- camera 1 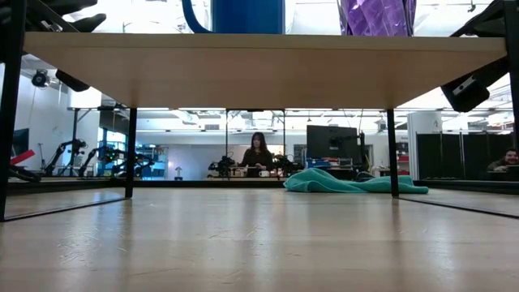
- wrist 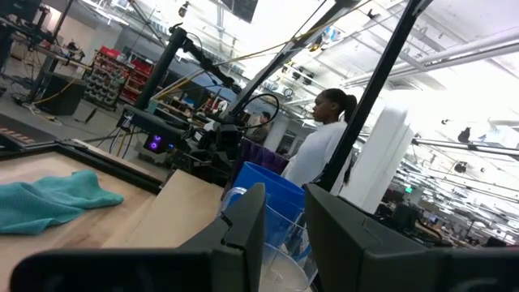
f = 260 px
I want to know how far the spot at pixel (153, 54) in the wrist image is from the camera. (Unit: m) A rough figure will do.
approx. 5.4 m
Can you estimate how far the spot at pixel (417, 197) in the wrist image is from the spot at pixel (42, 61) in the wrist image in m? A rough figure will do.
approx. 7.9 m
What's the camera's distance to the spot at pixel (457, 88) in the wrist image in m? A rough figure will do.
approx. 4.2 m
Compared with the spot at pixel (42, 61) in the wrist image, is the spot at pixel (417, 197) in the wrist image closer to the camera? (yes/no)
no
